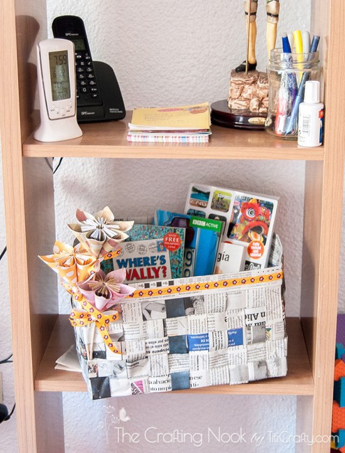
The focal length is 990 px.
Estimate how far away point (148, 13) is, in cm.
166.4
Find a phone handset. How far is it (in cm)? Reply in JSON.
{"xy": [81, 58], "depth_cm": 156.9}
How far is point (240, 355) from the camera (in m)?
1.52
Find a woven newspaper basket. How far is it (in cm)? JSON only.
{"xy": [186, 334], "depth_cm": 150.1}
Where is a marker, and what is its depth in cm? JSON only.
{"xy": [300, 92], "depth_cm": 145.3}
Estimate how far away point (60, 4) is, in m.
1.66
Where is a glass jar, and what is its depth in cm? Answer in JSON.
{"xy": [288, 90], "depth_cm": 146.2}
